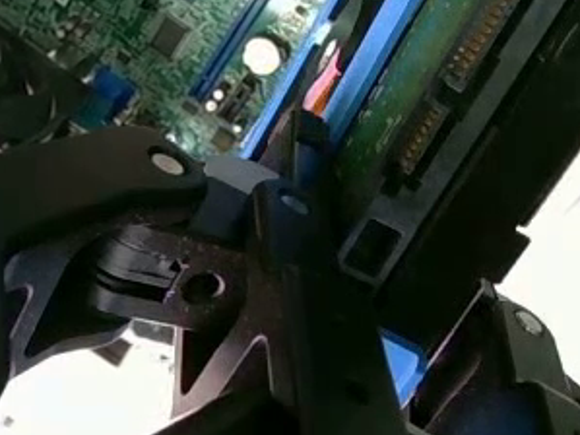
Can you tell how far the spot at (132, 247) is from the camera? No need to be exact. Spell it out. one hundred eleven millimetres
Nearer to camera: the disk near (472, 39), or the spot at (204, 59)? the disk near (472, 39)
How far back from the lens is the spot at (249, 414)? No need to be exact. Spell it out. eighty-three millimetres
Please tell me the depth of the spot at (456, 45) as seen from the camera. No need to be exact. Spell it out. one hundred sixteen millimetres
What is the distance between the camera and the spot at (303, 261)? No need to be exact. Spell it out. one hundred four millimetres
Is the spot at (429, 61) farther from the camera than the spot at (138, 90), or is it the other way around? the spot at (138, 90)
